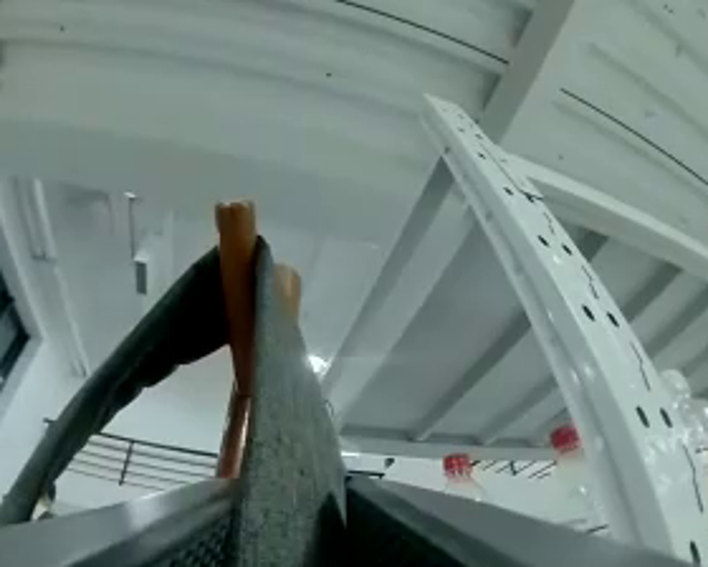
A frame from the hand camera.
The nearer to the camera, of the spot at (120, 244) and the spot at (327, 46), is the spot at (327, 46).
From where the picture was taken, the spot at (613, 24) is about 1104 millimeters away.
As far as I can tell, the spot at (46, 229) is 3381 millimeters from the camera.
The spot at (600, 46) has a depth from the camera of 1161 millimeters.
Between the spot at (54, 46) and the spot at (463, 307), the nearer to the camera turns out to be the spot at (463, 307).
